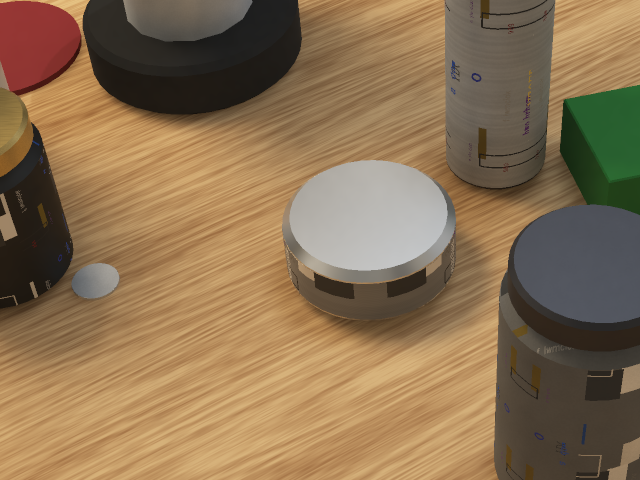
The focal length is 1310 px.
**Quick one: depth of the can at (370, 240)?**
approx. 62.2 cm

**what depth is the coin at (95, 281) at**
approx. 66.2 cm

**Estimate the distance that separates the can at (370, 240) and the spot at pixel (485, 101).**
approx. 9.3 cm

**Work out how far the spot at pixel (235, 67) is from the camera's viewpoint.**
approx. 73.4 cm

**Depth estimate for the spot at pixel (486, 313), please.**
approx. 63.0 cm

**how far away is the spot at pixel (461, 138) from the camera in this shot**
approx. 67.1 cm

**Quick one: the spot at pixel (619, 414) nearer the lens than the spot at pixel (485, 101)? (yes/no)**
yes

